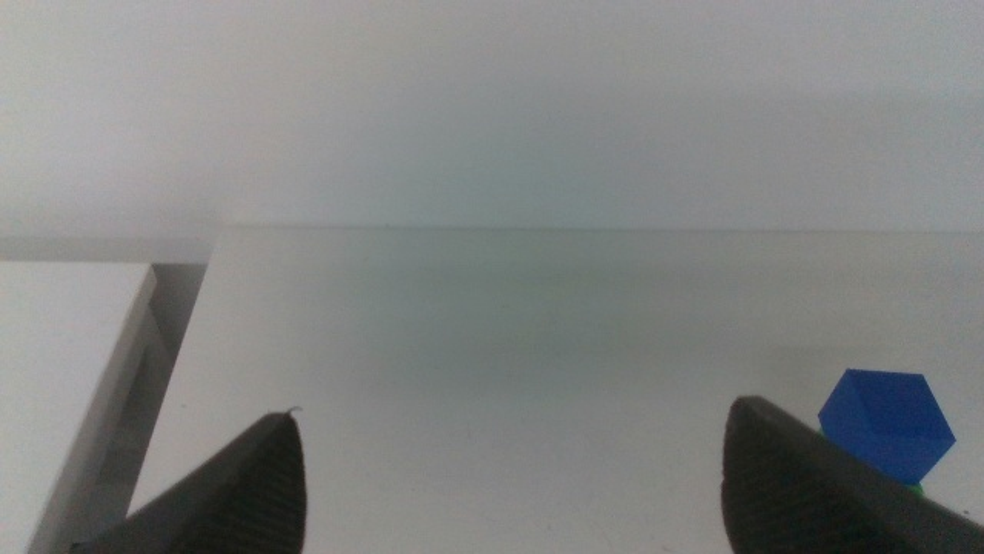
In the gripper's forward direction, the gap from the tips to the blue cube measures 0.252 metres.
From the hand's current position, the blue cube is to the right.
